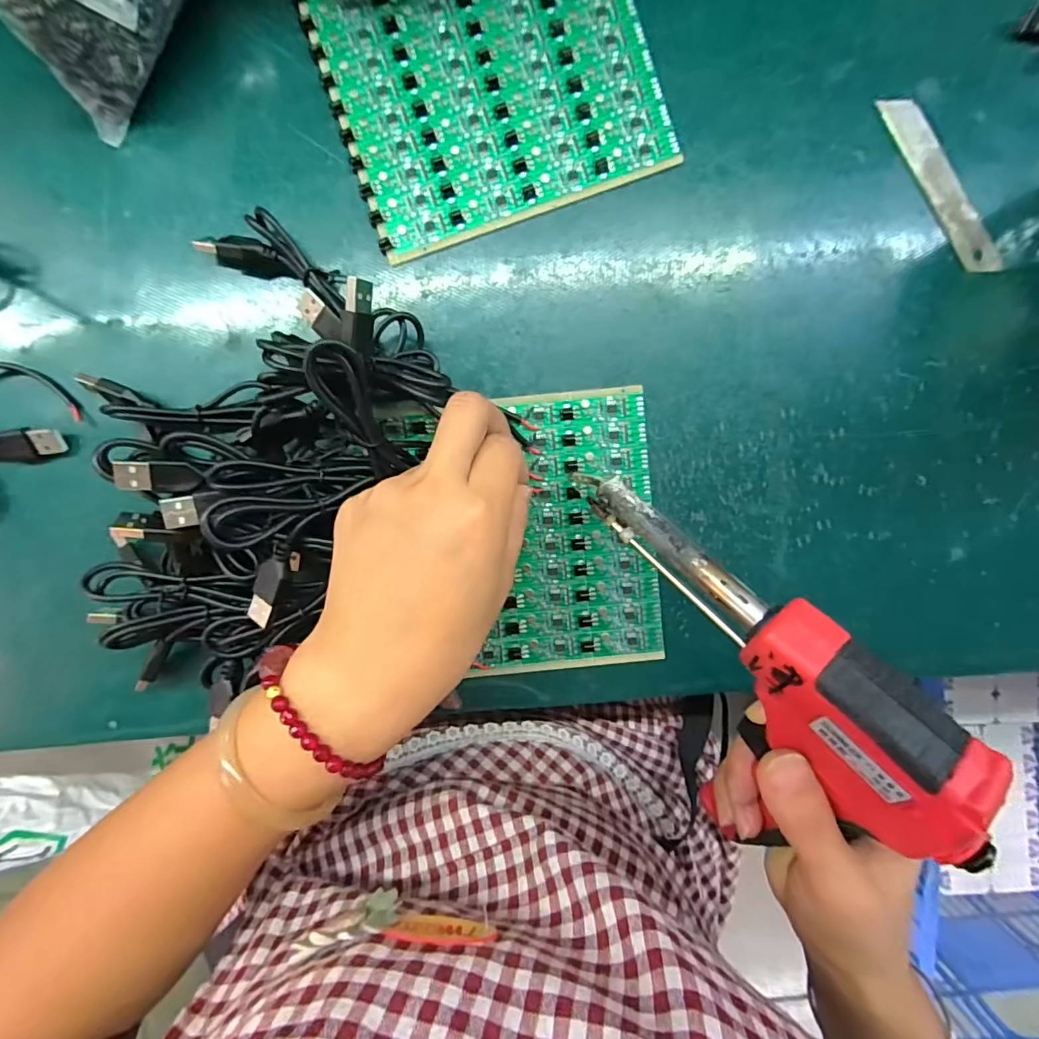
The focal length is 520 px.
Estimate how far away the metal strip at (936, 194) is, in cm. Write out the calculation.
Edge pixels: (893, 100), (988, 273)
True size ~ 9.8 cm
Size in pixels = sqrt((988 - 893)**2 + (273 - 100)**2) = 197 px
Depth = focal length * true size / size in pixels = 520 * 9.8 / 197 = 25.9 cm
